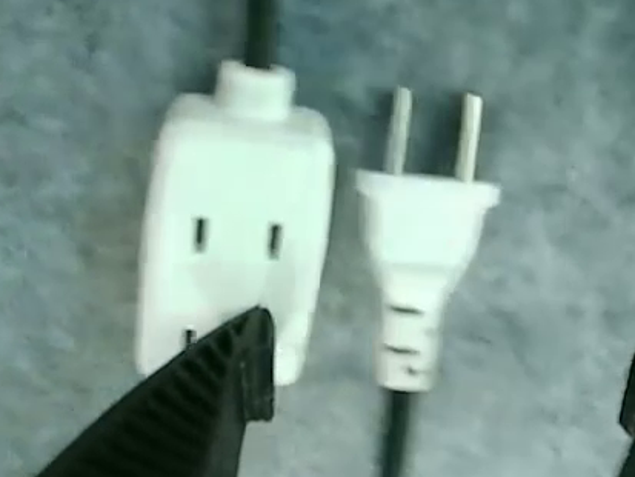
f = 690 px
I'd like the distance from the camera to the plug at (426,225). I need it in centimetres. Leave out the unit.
11.8
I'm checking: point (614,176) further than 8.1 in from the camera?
No.
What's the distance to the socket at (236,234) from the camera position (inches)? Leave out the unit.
4.4
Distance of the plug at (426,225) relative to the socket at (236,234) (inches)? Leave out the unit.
1.3
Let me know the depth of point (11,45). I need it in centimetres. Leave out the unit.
11.5
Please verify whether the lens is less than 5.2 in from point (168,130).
Yes.
